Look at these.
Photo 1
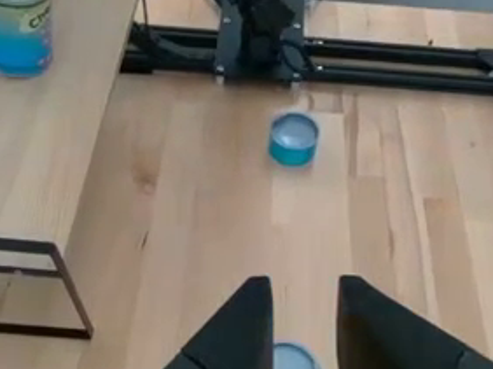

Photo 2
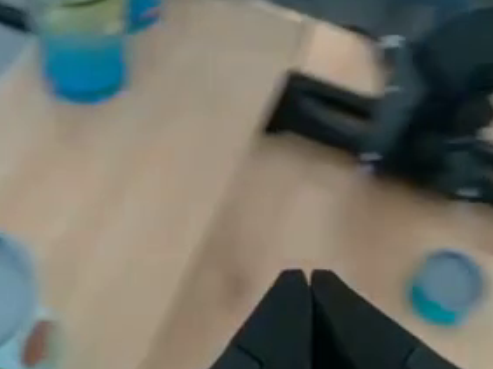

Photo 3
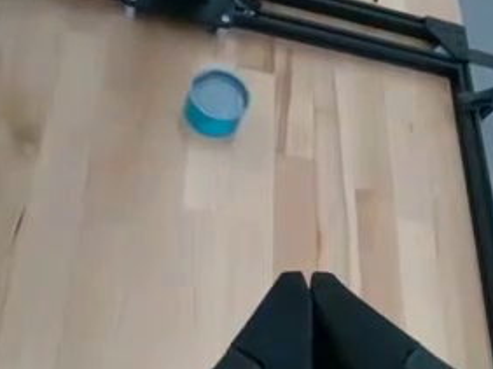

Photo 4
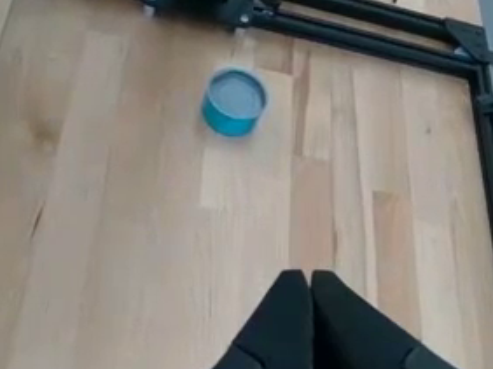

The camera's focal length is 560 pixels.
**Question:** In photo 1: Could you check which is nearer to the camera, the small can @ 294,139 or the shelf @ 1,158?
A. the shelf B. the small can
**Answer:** A

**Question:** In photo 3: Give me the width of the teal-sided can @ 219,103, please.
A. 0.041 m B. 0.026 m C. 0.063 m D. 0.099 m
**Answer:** C

